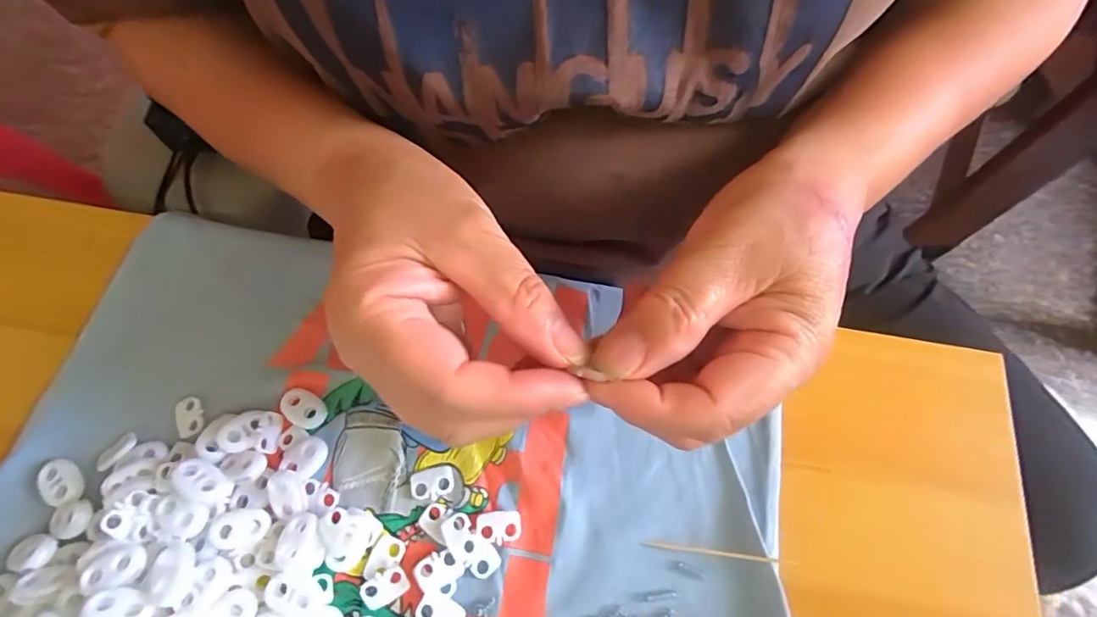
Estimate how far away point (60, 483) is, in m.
0.225
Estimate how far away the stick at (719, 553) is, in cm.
21.6
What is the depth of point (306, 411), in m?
0.239
